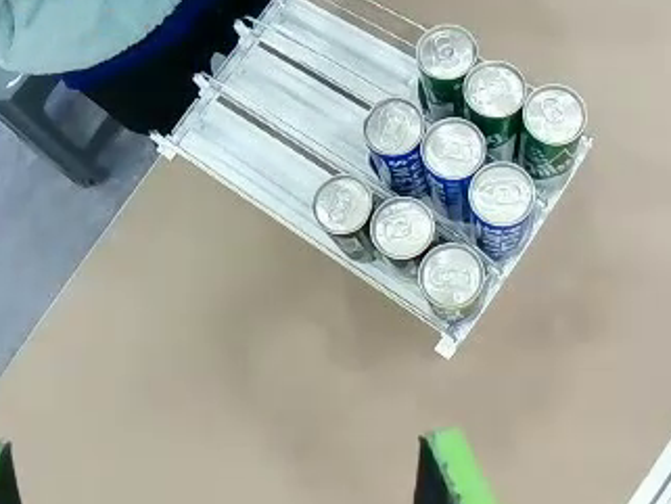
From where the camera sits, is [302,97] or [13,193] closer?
[302,97]

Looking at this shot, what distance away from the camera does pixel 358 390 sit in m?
0.708

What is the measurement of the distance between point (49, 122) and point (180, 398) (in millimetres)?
1060

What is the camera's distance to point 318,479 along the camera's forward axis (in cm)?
69.6

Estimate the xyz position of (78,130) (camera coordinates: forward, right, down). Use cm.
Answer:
(182.6, -65.2, -31.0)

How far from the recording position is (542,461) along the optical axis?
66.2 cm

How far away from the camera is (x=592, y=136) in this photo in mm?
715

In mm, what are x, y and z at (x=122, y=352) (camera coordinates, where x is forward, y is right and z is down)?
(758, -220, 106)

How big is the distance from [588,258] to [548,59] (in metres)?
0.207

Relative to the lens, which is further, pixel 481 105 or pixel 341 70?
pixel 341 70

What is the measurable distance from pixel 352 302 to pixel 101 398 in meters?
0.281

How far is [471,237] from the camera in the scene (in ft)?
2.320

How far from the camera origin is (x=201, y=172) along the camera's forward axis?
30.85 inches

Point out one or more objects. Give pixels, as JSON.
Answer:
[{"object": "clear three-lane dispenser", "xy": [283, 80]}]

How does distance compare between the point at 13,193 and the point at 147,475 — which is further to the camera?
the point at 13,193

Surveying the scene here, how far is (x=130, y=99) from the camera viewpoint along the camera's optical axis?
3.000 feet

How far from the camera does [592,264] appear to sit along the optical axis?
69.1 centimetres

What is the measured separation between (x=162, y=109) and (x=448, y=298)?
0.529 meters
